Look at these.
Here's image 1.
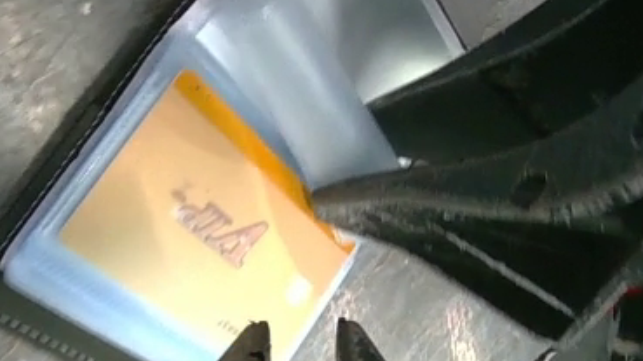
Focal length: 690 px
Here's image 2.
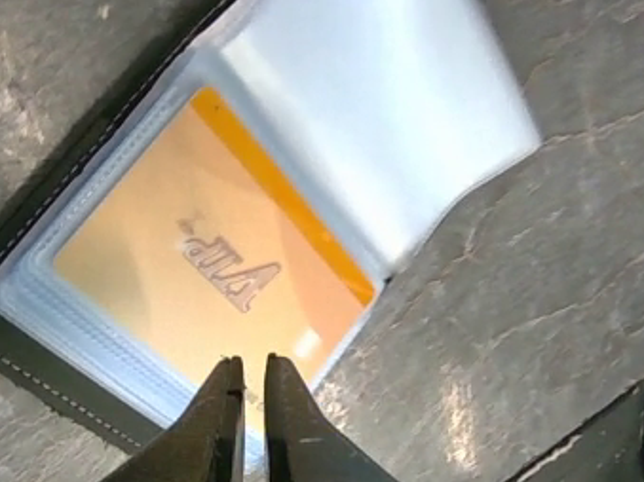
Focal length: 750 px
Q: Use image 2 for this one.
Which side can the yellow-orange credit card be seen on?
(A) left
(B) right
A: (A)
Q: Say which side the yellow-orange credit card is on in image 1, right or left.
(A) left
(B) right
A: (A)
